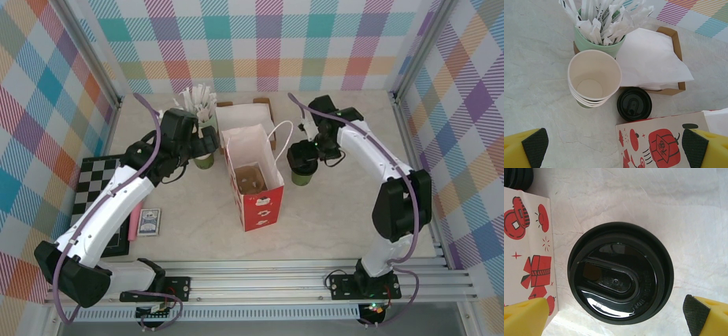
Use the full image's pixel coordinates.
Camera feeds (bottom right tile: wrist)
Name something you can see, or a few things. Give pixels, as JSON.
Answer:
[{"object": "coffee", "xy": [619, 287]}]

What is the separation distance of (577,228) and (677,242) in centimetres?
15.9

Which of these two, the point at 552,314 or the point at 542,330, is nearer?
the point at 542,330

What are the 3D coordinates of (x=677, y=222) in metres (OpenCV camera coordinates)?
(0.091, -0.044, 0.199)

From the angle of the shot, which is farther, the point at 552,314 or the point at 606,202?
the point at 552,314

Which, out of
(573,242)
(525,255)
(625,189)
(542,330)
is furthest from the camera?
(573,242)

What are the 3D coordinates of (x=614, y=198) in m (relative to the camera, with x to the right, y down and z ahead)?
(0.001, -0.081, 0.206)

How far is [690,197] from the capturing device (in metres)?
0.189

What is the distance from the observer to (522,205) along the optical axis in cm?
16.9

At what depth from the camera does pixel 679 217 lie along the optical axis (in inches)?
7.74

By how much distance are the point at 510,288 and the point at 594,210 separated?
0.151m

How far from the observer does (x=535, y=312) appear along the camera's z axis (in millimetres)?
80

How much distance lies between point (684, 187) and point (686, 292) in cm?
15.8

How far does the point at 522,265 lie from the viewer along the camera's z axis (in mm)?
174

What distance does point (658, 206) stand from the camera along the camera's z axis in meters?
0.198

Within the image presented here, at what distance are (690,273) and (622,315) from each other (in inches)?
5.72

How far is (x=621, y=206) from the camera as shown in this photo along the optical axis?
207 millimetres

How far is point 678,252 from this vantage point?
20.7 centimetres
